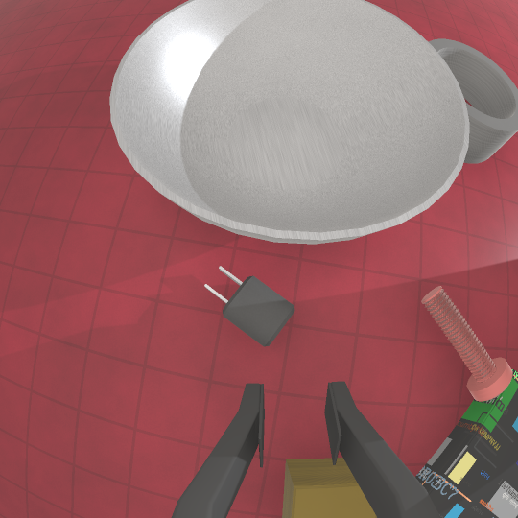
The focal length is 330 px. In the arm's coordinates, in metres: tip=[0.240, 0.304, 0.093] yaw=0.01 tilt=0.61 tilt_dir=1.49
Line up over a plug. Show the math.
Plug: at (256, 309)
Going straight down, the gripper lands at: (290, 393)
Error right in the image ≈ -0.020 m
Error up in the image ≈ 0.046 m
Image right, in the arm's axes = (cos(yaw), sin(yaw)) = (cos(0.01), sin(0.01)) = (1.000, 0.010)
Image up, in the arm's axes = (-sin(yaw), cos(yaw)) = (-0.010, 1.000)
Move = error right × image right + error up × image up = -0.020 × (1.000, 0.010) + 0.046 × (-0.010, 1.000) = (-0.020, 0.046) m
Target = tip + move = (0.240, 0.304) + (-0.020, 0.046) = (0.220, 0.350) m
Distance to move = √((-0.020)² + 0.046²) = 0.050 m
Already lined up (within 0.02 m)? 0.050 ≥ 0.02, so no
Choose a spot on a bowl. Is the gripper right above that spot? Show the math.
Bowl: at (291, 117)
Going straight down, the gripper lands at: (290, 393)
Error right in the image ≈ 0.005 m
Error up in the image ≈ 0.182 m
Image right, in the arm's axes = (cos(yaw), sin(yaw)) = (cos(0.01), sin(0.01)) = (1.000, 0.010)
Image up, in the arm's axes = (-sin(yaw), cos(yaw)) = (-0.010, 1.000)
Move = error right × image right + error up × image up = 0.005 × (1.000, 0.010) + 0.182 × (-0.010, 1.000) = (0.003, 0.182) m
Target = tip + move = (0.240, 0.304) + (0.003, 0.182) = (0.243, 0.486) m
Distance to move = √(0.003² + 0.182²) = 0.182 m
Lined up (within 0.02 m)? 0.182 ≥ 0.02, so no
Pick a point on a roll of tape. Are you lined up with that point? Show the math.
Roll of tape: at (484, 97)
Going straight down, the gripper lands at: (290, 393)
Error right in the image ≈ 0.181 m
Error up in the image ≈ 0.223 m
Image right, in the arm's axes = (cos(yaw), sin(yaw)) = (cos(0.01), sin(0.01)) = (1.000, 0.010)
Image up, in the arm's axes = (-sin(yaw), cos(yaw)) = (-0.010, 1.000)
Move = error right × image right + error up × image up = 0.181 × (1.000, 0.010) + 0.223 × (-0.010, 1.000) = (0.179, 0.225) m
Target = tip + move = (0.240, 0.304) + (0.179, 0.225) = (0.419, 0.529) m
Distance to move = √(0.179² + 0.225²) = 0.288 m
Lined up (within 0.02 m)? 0.288 ≥ 0.02, so no
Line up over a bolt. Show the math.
Bolt: at (469, 348)
Going straight down, the gripper lands at: (290, 393)
Error right in the image ≈ 0.104 m
Error up in the image ≈ 0.018 m
Image right, in the arm's axes = (cos(yaw), sin(yaw)) = (cos(0.01), sin(0.01)) = (1.000, 0.010)
Image up, in the arm's axes = (-sin(yaw), cos(yaw)) = (-0.010, 1.000)
Move = error right × image right + error up × image up = 0.104 × (1.000, 0.010) + 0.018 × (-0.010, 1.000) = (0.104, 0.019) m
Target = tip + move = (0.240, 0.304) + (0.104, 0.019) = (0.344, 0.323) m
Distance to move = √(0.104² + 0.019²) = 0.106 m
Already lined up (within 0.02 m)? 0.106 ≥ 0.02, so no
